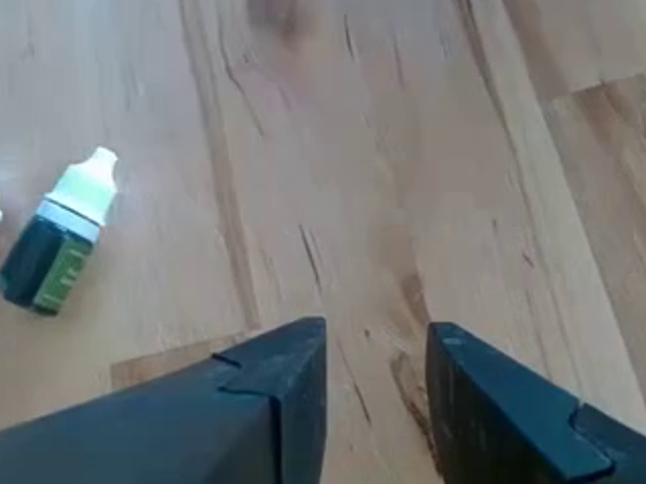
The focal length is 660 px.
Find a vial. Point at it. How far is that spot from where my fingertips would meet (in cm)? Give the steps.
Where the fingertips would meet: at (384, 348), depth ≈ 10.9 cm
Vial: at (51, 252), depth ≈ 17.6 cm
Forward = object depth - fingertip depth = 17.6 - 10.9 = 6.7 cm
Right of the fingertips ≈ -8.3 cm
Down from the fingertips ≈ -1.4 cm
Straight-line distance = √(forward² + right² + down²) = √(6.7² + (-8.3)² + (-1.4)²) = 10.8 cm
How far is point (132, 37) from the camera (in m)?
0.211
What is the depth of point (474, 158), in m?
0.182
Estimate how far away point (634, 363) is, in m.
0.161
